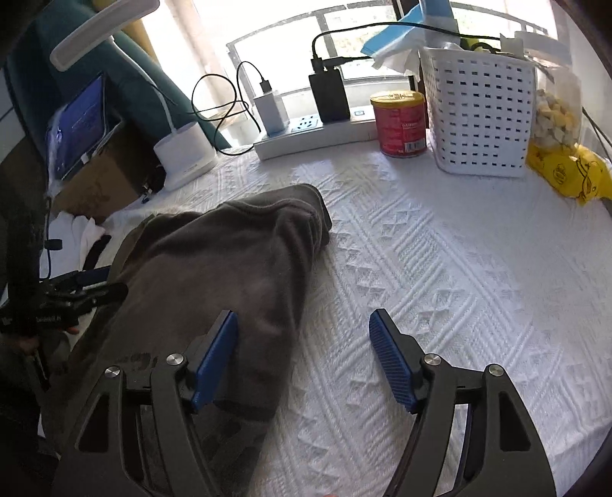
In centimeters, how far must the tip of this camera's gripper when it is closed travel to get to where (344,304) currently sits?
2.4

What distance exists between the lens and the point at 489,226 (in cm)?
13.2

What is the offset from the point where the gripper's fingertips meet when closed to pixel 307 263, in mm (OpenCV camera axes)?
(1, -29, 3)

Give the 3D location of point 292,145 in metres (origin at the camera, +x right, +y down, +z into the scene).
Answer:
(-0.014, -0.131, 0.277)

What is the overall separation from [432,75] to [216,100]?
6.442 ft

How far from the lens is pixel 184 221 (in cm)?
20.8

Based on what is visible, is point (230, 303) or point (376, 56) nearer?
point (230, 303)

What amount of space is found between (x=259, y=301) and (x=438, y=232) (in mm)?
126

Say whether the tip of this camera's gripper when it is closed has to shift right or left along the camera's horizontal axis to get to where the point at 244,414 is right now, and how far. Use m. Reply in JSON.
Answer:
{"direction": "left", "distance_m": 0.029}

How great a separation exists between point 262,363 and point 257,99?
0.295m

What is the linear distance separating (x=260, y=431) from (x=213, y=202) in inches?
9.54

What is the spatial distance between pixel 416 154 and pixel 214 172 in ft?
0.904

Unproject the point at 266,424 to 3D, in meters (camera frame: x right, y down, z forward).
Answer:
(-0.018, 0.085, 0.091)

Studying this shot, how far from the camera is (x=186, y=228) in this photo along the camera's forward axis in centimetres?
18.7

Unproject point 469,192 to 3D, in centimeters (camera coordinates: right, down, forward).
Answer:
(13.9, -4.8, 15.8)

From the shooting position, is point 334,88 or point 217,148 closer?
point 334,88

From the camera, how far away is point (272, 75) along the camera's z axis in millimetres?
1459

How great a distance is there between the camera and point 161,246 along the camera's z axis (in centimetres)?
19.2

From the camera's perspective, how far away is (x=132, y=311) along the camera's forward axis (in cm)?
15.8

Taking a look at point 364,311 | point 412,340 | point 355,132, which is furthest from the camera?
point 355,132

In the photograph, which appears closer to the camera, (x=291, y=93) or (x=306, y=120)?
(x=306, y=120)

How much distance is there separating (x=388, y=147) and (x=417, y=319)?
180mm

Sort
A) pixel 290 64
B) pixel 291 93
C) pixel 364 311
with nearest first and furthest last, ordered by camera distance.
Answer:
pixel 364 311 → pixel 290 64 → pixel 291 93

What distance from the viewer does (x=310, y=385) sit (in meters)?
0.109

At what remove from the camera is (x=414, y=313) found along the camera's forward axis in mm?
117

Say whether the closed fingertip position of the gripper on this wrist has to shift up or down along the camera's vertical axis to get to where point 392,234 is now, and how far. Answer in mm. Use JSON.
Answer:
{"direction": "up", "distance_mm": 47}

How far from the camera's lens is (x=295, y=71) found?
141.8 cm
